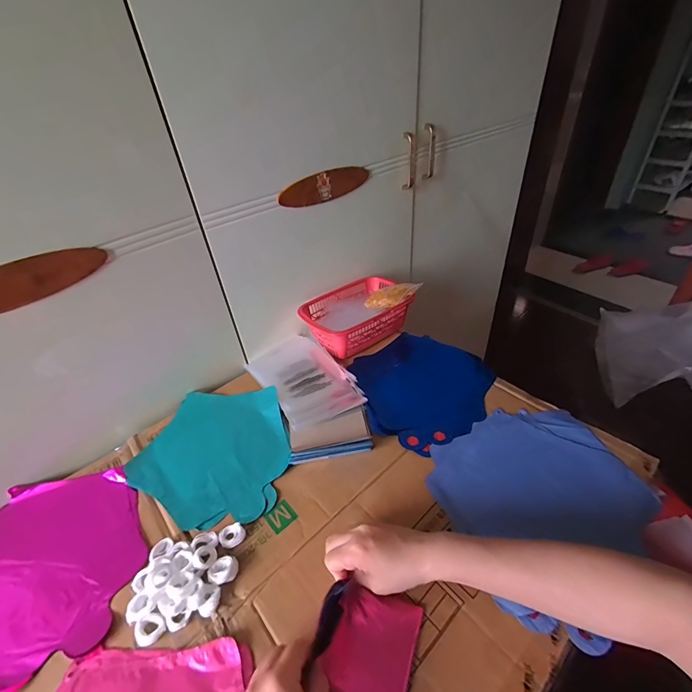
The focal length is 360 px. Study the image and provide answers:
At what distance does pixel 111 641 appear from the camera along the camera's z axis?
37.7 cm

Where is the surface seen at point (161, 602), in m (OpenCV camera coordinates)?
(-0.195, 0.270, 0.383)

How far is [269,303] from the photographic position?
2.395 ft

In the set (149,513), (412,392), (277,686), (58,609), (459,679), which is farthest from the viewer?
(412,392)

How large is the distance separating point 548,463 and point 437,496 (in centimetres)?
17.8

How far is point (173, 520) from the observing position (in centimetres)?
47.3

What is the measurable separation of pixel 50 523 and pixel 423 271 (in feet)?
3.92

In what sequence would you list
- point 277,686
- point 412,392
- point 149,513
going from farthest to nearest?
point 412,392 → point 149,513 → point 277,686

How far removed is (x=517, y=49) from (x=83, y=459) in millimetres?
1433

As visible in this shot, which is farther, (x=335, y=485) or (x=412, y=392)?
(x=412, y=392)

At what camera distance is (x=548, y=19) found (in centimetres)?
89.3

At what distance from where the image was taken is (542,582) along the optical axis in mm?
334

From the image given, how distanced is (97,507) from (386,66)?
863mm

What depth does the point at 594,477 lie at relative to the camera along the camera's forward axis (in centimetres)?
48.8

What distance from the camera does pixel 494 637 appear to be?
0.36m

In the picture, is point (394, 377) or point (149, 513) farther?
point (394, 377)

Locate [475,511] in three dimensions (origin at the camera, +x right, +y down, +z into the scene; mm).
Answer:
(166, 213, 466)

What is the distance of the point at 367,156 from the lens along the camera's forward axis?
0.75m

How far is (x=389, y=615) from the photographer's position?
38.2 cm

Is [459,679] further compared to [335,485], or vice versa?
[335,485]

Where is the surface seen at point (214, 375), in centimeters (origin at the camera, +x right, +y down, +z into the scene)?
(-24.9, 5.6, 68.8)

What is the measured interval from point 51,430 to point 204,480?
256 mm

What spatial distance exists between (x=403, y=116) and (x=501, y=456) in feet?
2.11
